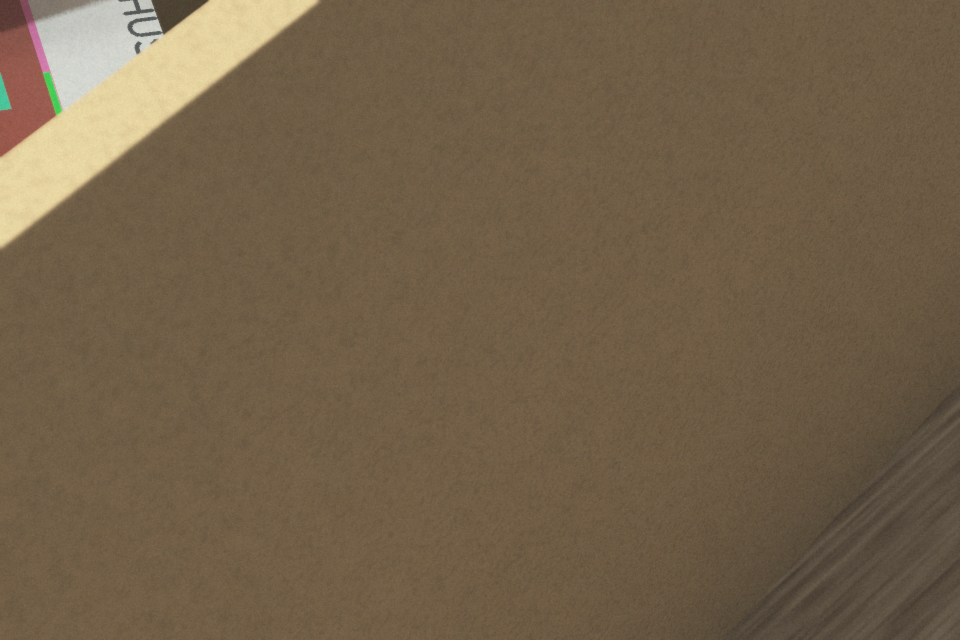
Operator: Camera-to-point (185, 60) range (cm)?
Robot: 24.8
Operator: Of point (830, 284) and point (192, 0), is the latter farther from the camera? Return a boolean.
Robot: true
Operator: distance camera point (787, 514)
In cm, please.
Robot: 45.8
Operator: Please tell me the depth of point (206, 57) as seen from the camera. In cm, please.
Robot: 24.9
